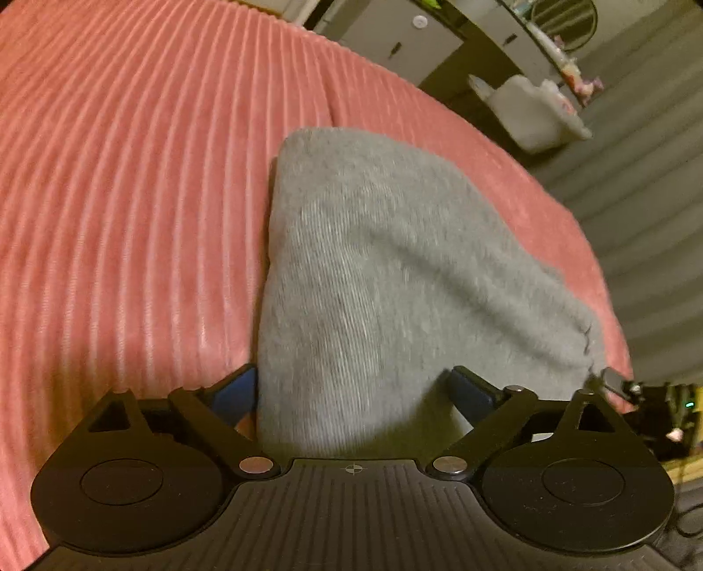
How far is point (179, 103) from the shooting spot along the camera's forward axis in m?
0.156

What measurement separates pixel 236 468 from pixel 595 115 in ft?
6.350

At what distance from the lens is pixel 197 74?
0.172 metres

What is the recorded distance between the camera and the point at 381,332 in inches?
5.18

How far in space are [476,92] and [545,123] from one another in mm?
330

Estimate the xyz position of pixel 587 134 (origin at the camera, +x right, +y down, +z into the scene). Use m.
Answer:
(1.037, -0.700, 1.045)

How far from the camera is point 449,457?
64 millimetres

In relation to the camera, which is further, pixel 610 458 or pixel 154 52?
pixel 154 52

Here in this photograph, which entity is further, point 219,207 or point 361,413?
point 219,207

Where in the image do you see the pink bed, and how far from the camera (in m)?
(132, 176), 0.129 m

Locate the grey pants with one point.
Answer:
(387, 272)

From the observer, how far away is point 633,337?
969 mm

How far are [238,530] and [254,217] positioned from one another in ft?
0.471

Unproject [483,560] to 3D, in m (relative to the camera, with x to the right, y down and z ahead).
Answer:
(0.022, 0.043, 0.037)

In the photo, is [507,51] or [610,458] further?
[507,51]

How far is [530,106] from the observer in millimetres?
1041

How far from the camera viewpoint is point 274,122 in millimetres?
193

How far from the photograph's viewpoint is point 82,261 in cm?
10.5

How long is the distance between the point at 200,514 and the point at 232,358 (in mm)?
88
